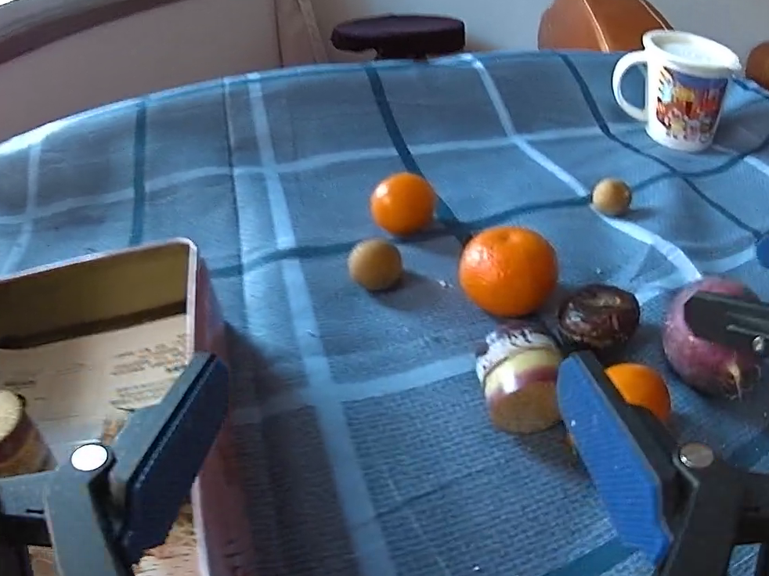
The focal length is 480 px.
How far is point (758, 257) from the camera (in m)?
0.184
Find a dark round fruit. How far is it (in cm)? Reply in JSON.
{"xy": [598, 316], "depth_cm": 19.0}
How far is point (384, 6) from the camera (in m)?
2.330
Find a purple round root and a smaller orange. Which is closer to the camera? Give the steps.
Purple round root: at (702, 361), depth ~ 15.6 cm
Smaller orange: at (402, 202), depth ~ 28.1 cm
Comparison: 15.6 < 28.1
Answer: purple round root
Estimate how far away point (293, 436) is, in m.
0.170
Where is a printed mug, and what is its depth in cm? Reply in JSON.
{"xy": [680, 96], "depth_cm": 36.1}
